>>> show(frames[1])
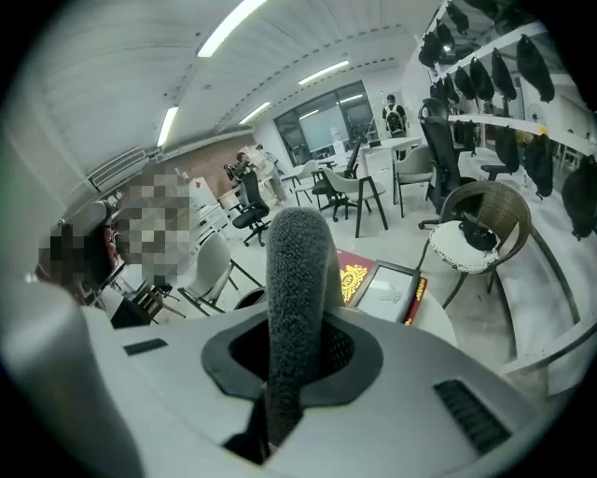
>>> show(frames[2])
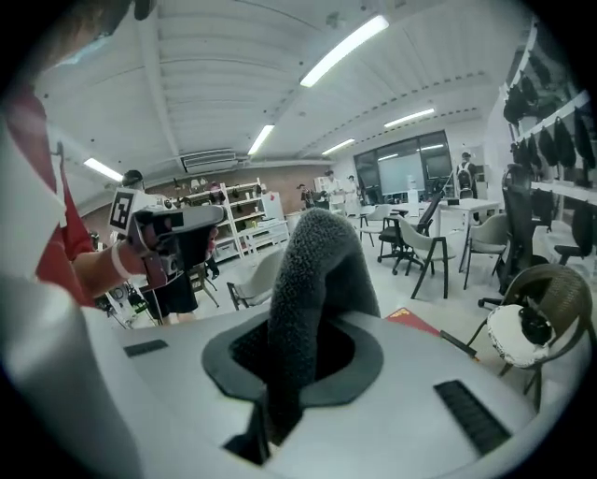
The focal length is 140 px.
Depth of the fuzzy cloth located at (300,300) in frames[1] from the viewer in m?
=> 0.07
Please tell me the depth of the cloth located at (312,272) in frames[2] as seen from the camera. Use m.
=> 0.07
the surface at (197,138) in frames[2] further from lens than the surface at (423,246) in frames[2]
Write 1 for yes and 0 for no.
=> 1
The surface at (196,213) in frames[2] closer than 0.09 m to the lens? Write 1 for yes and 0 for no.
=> 0
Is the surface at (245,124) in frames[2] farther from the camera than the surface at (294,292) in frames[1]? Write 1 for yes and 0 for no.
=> 1
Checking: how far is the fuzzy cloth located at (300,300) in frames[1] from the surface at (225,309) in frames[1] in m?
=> 1.68
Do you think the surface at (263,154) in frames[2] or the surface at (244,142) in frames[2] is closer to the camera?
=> surface at (244,142) in frames[2]
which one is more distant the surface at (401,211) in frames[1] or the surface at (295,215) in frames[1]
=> surface at (401,211) in frames[1]
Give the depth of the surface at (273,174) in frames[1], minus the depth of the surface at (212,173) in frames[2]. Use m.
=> -0.54
